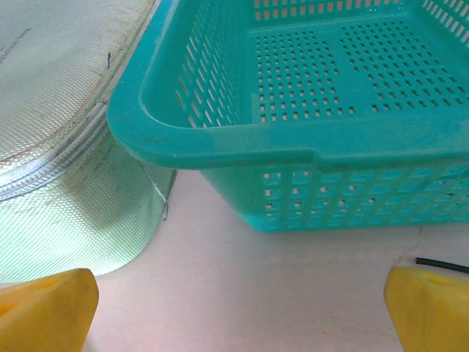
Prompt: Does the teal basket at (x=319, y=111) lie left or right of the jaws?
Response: Right.

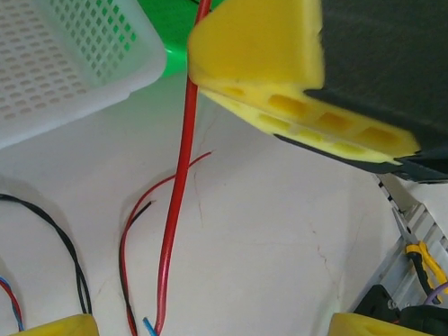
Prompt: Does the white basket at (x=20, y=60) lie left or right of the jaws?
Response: Left.

